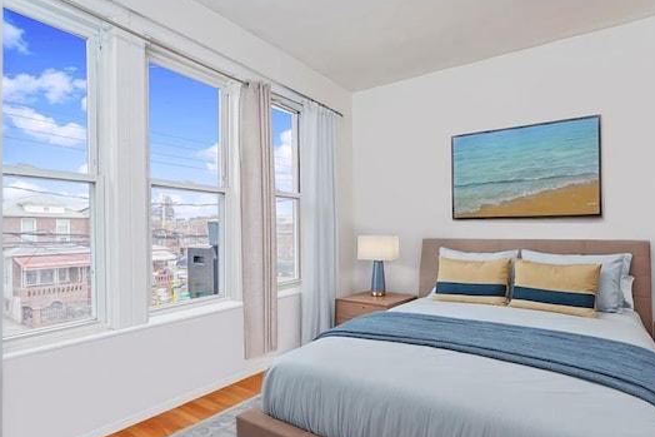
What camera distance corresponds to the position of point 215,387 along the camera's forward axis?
2951mm

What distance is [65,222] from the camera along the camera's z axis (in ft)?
7.67

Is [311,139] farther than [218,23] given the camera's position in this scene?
Yes

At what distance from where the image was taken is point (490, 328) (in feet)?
6.87

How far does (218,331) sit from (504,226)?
2.61 m

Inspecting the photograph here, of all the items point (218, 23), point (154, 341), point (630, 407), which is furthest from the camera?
point (218, 23)

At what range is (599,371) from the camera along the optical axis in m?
1.47

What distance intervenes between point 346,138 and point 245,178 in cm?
164

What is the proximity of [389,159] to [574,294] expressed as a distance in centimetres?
229

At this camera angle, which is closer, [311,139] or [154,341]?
[154,341]

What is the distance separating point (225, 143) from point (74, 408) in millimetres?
2050

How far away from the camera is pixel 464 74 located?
12.2 ft

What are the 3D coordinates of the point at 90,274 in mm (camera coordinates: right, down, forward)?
(-1421, 343, 2437)

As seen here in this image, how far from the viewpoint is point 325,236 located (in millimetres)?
3900

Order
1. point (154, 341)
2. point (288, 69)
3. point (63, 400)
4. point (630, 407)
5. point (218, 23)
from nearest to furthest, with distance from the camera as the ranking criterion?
point (630, 407) < point (63, 400) < point (154, 341) < point (218, 23) < point (288, 69)

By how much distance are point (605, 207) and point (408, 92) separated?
84.9 inches

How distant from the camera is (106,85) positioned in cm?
249

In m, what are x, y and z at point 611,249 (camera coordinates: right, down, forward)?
(2.23, 0.24, 2.90)

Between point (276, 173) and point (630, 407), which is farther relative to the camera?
point (276, 173)

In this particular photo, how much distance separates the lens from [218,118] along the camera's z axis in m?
3.28

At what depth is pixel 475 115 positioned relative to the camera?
12.0 ft

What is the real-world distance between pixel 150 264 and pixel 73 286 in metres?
0.45

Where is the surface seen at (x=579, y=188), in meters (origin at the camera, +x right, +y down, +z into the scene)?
(2.07, -0.25, 3.08)
